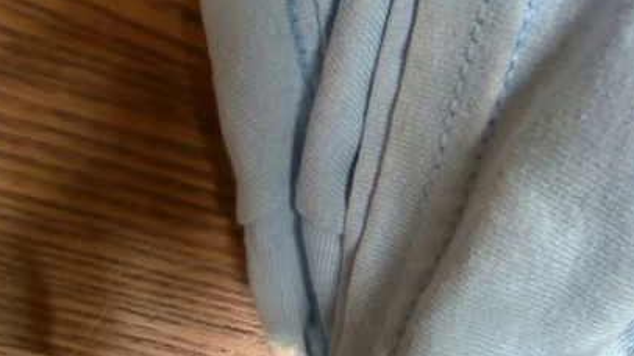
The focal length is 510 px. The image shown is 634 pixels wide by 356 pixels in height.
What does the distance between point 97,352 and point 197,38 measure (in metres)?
0.068

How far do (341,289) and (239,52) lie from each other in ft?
0.157

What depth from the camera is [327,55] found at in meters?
0.092

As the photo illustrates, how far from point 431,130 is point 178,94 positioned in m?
0.046

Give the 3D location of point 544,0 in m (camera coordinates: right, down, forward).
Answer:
(0.037, -0.029, 0.087)

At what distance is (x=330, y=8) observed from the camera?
0.092m

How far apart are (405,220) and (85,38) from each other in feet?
0.218

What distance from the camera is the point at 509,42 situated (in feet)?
0.288

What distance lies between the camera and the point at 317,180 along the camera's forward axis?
0.094 meters

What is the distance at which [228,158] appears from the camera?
9.8 centimetres

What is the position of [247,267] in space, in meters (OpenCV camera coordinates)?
(-0.014, 0.018, 0.101)

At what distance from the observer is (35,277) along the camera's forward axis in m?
0.098

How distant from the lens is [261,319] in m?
0.103

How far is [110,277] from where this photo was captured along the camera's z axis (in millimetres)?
100

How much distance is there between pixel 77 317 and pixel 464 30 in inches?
3.65

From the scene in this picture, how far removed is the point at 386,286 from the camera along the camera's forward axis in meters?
0.094

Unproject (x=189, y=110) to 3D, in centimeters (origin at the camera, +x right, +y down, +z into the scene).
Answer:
(-2.4, -1.3, 9.5)
